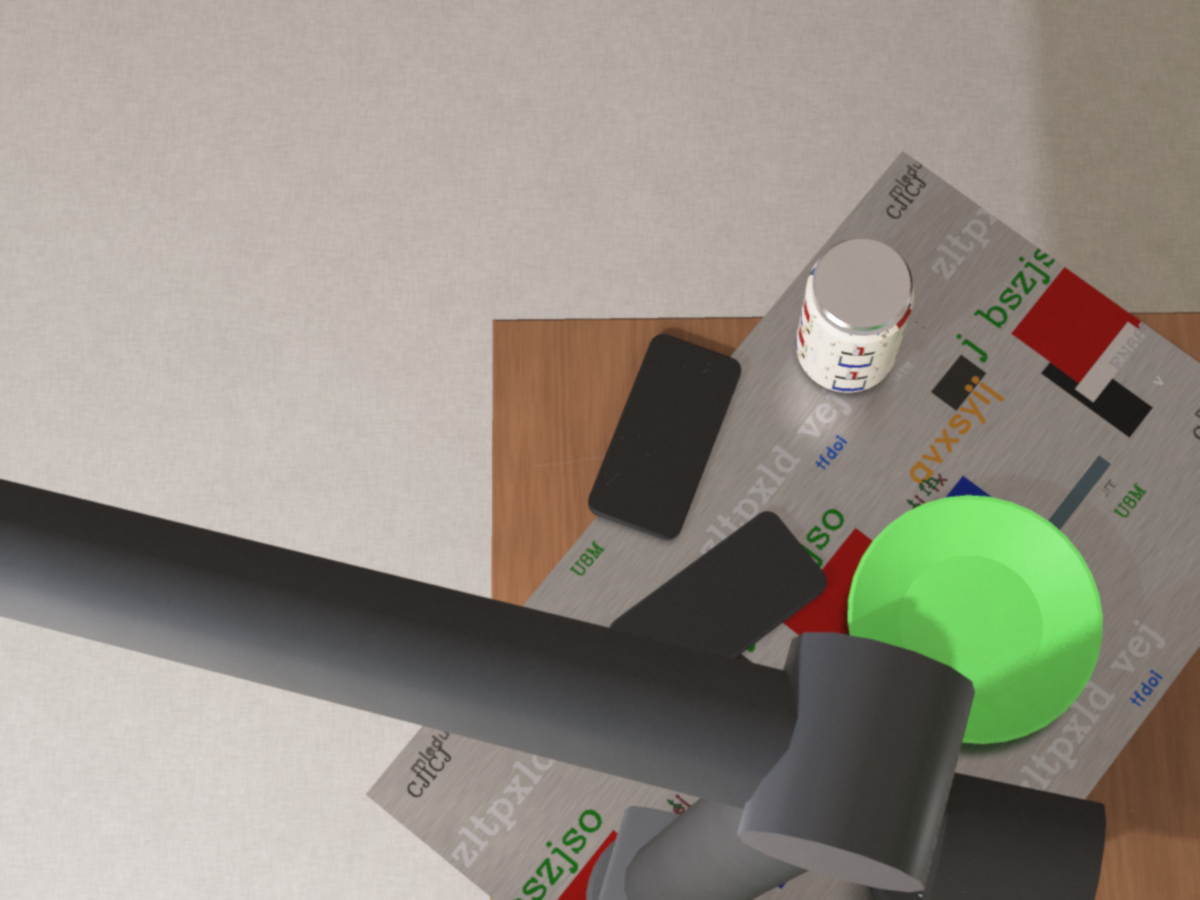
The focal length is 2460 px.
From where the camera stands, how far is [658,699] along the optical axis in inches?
41.98

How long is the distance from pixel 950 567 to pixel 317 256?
1.065 metres

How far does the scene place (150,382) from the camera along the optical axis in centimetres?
263.1

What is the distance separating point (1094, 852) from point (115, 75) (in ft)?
5.724

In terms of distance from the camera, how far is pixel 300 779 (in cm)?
250.3

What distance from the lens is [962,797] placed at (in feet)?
4.407

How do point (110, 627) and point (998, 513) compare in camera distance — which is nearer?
point (110, 627)

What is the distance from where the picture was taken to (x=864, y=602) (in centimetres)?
180.0

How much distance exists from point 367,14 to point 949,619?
124.3 cm

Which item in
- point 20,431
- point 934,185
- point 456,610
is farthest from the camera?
point 20,431

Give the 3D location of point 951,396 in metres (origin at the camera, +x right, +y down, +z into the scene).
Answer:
(0.267, -0.041, 1.867)

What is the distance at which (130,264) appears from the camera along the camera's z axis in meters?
2.672

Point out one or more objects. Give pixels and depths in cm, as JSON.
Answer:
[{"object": "plate", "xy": [985, 607], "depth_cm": 181.3}, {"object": "jar", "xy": [854, 314], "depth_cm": 174.3}]

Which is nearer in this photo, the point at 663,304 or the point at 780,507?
the point at 780,507

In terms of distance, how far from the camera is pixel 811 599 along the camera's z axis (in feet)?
5.949

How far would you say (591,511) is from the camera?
1838mm

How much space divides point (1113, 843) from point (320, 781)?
986 mm

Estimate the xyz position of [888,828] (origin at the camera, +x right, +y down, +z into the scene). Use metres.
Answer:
(0.121, 0.159, 1.031)
